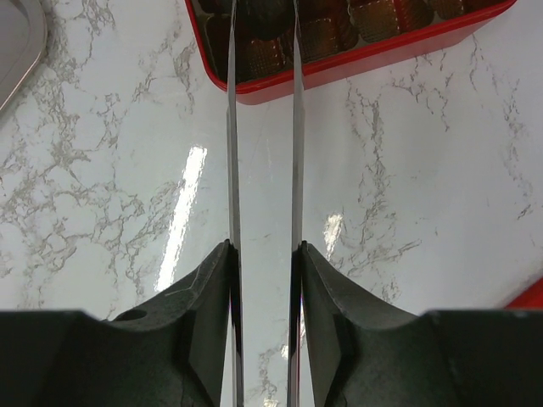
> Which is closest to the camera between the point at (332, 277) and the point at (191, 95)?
point at (332, 277)
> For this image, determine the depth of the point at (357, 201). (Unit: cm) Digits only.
25.4
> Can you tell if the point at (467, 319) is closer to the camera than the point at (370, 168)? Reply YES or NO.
YES
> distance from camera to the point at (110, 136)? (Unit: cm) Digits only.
26.3
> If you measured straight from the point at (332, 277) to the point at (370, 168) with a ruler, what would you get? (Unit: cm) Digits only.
16.6
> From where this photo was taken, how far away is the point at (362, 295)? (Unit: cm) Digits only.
8.8
